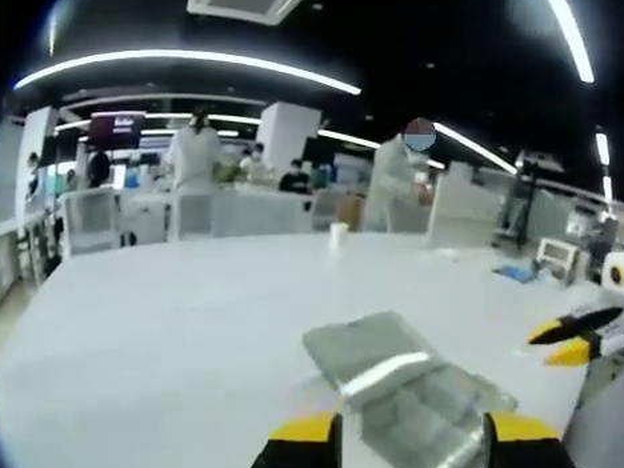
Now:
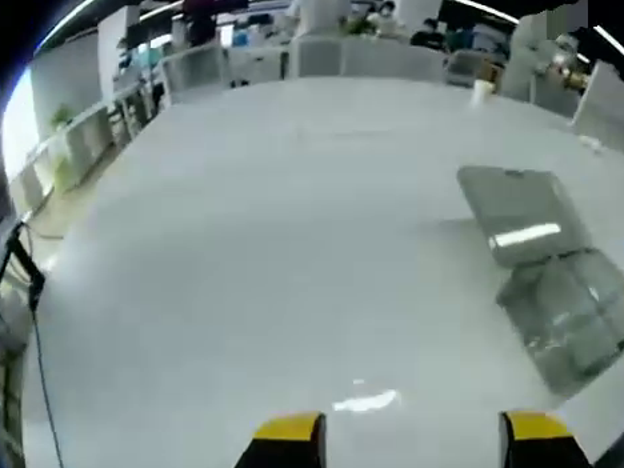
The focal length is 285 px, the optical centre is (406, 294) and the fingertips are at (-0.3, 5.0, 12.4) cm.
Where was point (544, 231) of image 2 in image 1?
[392, 366]
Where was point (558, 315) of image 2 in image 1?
[420, 434]
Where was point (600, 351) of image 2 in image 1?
[472, 450]
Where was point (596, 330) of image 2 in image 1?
[459, 436]
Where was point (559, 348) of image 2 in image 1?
[432, 460]
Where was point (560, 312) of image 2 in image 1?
[423, 431]
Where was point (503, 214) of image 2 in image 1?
[348, 363]
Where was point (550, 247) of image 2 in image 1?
[398, 379]
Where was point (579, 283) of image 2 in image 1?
[431, 401]
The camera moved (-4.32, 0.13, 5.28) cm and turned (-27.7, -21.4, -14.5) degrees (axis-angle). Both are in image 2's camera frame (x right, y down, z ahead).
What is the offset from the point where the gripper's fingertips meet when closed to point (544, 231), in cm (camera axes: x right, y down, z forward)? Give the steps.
Same point in image 1: (392, 366)
Lens distortion: too large to triangulate
Depth by eye ≈ 29.2 cm
Right of the camera ≈ 15.8 cm
Down from the camera ≈ -7.3 cm
Offset = (right, down, depth) − fingertips = (15.8, -7.3, 29.2) − (-0.3, 5.0, 12.4) = (16.1, -12.3, 16.8) cm
Between the fingers? no
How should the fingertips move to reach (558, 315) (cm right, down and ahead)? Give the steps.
Same point in image 1: (420, 434)
Lens distortion: too large to triangulate
Depth by eye ≈ 24.8 cm
Right of the camera ≈ 14.8 cm
Down from the camera ≈ 2.0 cm
Offset = (right, down, depth) − fingertips = (14.8, 2.0, 24.8) − (-0.3, 5.0, 12.4) = (15.1, -3.0, 12.4) cm
Between the fingers? no
